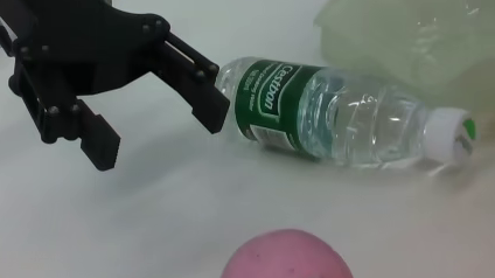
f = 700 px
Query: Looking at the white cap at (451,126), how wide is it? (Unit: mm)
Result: 30 millimetres
